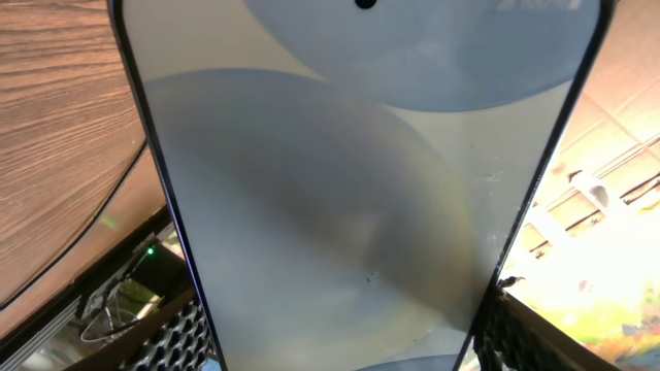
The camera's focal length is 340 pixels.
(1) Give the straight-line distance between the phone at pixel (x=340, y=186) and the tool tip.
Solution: About 4.3 cm.
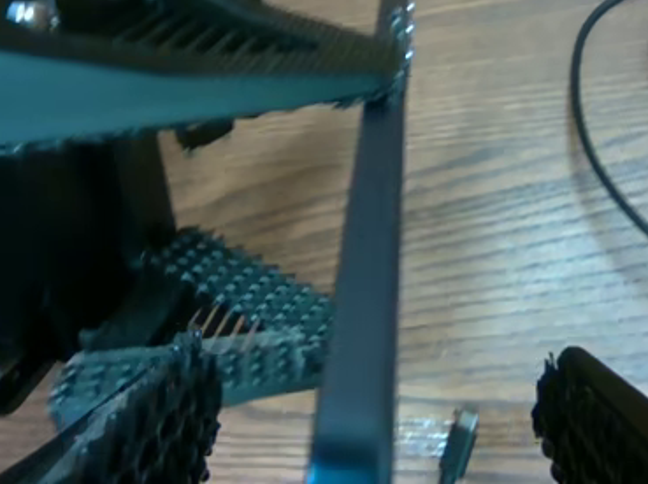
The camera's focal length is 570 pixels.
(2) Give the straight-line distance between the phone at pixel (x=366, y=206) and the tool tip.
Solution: About 3.2 cm.
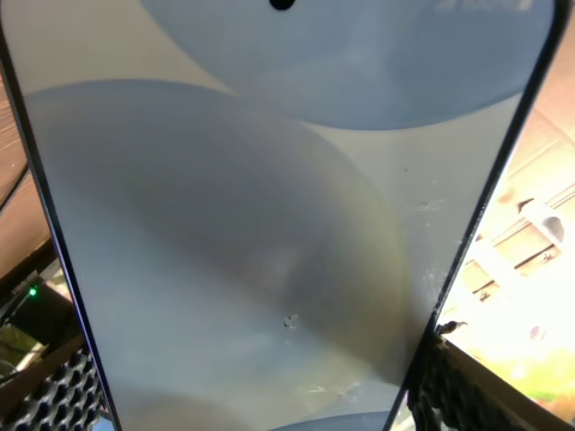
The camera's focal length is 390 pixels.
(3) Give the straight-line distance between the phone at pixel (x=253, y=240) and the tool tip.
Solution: About 3.8 cm.
